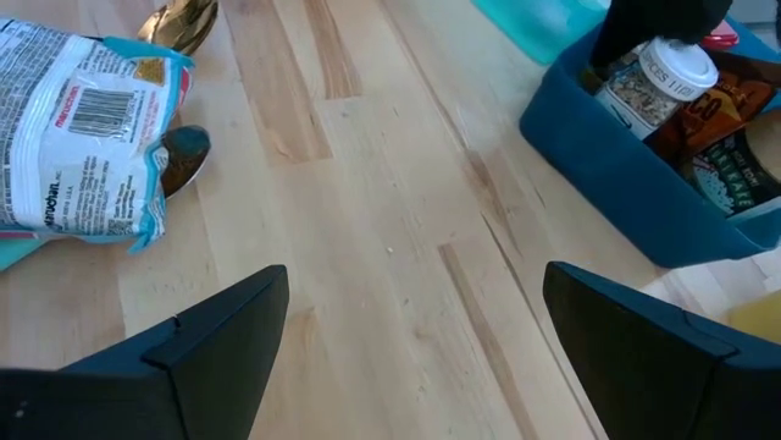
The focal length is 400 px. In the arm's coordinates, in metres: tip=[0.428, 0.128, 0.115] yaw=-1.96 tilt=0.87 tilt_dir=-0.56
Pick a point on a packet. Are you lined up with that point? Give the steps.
Packet: at (93, 92)
Spot straight below the gripper: (364, 358)
Gap right in the image ~ -0.145 m
Gap up in the image ~ 0.109 m
Image right, in the arm's axes = (cos(yaw), sin(yaw)) = (cos(-1.96), sin(-1.96)) = (-0.379, -0.925)
Image up, in the arm's axes = (-sin(yaw), cos(yaw)) = (0.925, -0.379)
Move = gap right * image right + gap up * image up = -0.145 * (-0.379, -0.925) + 0.109 * (0.925, -0.379) = (0.156, 0.093) m
Target = tip + move = (0.428, 0.128) + (0.156, 0.093) = (0.584, 0.221) m
Distance to move = sqrt(0.156**2 + 0.093**2) = 0.182 m
Lined up (within 0.02 m)? 0.182 >= 0.02, so no
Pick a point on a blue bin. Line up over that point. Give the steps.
Blue bin: at (660, 213)
Spot straight below the gripper: (364, 358)
Gap right in the image ~ 0.201 m
Gap up in the image ~ 0.098 m
Image right, in the arm's axes = (cos(yaw), sin(yaw)) = (cos(-1.96), sin(-1.96)) = (-0.379, -0.925)
Image up, in the arm's axes = (-sin(yaw), cos(yaw)) = (0.925, -0.379)
Move = gap right * image right + gap up * image up = 0.201 * (-0.379, -0.925) + 0.098 * (0.925, -0.379) = (0.014, -0.223) m
Target = tip + move = (0.428, 0.128) + (0.014, -0.223) = (0.442, -0.095) m
Distance to move = sqrt(0.014**2 + (-0.223)**2) = 0.223 m
Lined up already (within 0.02 m)? 0.223 >= 0.02, so no
